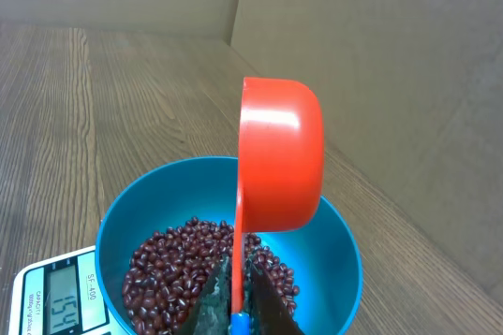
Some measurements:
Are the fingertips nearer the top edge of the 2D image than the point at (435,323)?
yes
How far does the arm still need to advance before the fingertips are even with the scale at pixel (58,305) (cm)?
8.9cm
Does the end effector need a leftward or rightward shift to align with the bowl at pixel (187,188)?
left
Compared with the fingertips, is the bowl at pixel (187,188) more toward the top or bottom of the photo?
top
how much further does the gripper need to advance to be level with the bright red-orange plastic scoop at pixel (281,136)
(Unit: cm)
1.8cm
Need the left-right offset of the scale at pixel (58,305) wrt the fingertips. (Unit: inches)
5.6in left
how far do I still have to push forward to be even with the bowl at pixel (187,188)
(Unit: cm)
15.9cm
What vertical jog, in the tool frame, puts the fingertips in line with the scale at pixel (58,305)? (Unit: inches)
4.6in down
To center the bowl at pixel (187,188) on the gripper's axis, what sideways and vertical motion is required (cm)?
5.2cm left; 5.5cm down
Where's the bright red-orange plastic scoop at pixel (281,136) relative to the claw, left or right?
right
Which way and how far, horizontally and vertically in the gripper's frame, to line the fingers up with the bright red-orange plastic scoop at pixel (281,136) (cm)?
1.1cm right; 4.1cm up
